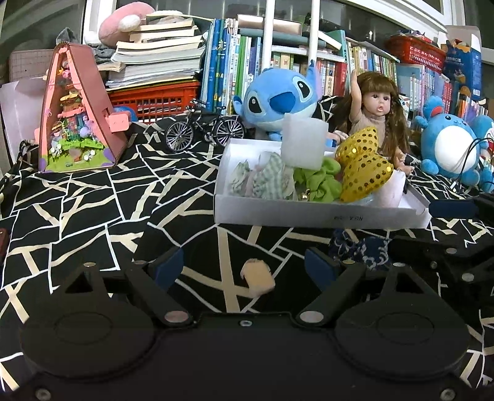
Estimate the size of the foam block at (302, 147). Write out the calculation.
Actual size ≈ 6.2 cm
Opposite edges: (300, 168), (307, 117)
Size in the image = √((307 − 300)² + (168 − 117)²) = 51 px
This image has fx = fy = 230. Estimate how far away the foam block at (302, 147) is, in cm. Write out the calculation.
Distance from the camera = focal length × actual size ÷ size in the image = 230 × 6.2 ÷ 51 = 28.0 cm
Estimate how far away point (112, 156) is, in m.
0.362
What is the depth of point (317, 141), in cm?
26.1
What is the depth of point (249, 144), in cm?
42.5
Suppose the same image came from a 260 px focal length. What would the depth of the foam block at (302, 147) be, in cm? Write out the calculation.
Distance from the camera = focal length × actual size ÷ size in the image = 260 × 6.2 ÷ 51 = 31.6 cm
